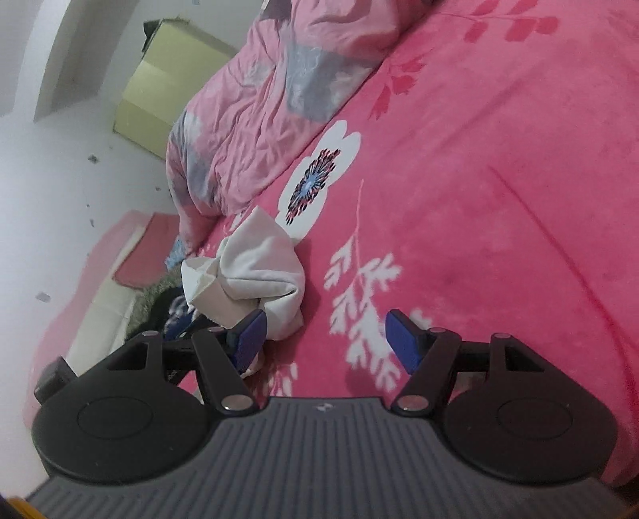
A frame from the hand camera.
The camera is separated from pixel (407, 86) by 33 centimetres.
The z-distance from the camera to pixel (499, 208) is 14 centimetres.
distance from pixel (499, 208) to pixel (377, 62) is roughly 43 centimetres
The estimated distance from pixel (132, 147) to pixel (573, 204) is 280 centimetres.
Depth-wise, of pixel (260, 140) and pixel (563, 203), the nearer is pixel (563, 203).
